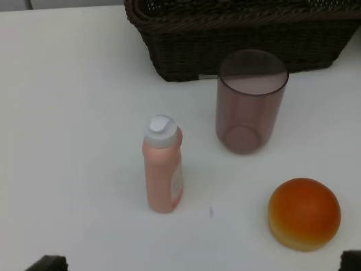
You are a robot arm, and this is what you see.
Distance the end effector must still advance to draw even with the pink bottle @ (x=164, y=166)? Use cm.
22.2 centimeters
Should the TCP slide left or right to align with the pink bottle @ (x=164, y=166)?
left
